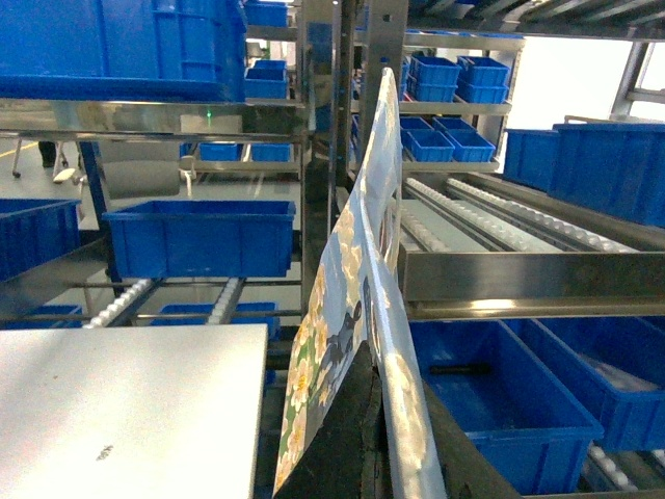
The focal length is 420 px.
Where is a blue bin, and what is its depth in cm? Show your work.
Location: (162, 238)
Edge pixels: (112, 239), (292, 239)
Size in the image = 292 - 112 = 180 px
Real size ≈ 45.0 cm
Distance from the camera = focal length · real size / size in the image = 420 · 45.0 / 180 = 105.0 cm
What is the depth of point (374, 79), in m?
0.574
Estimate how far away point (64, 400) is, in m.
0.527
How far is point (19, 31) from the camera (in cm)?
47.6
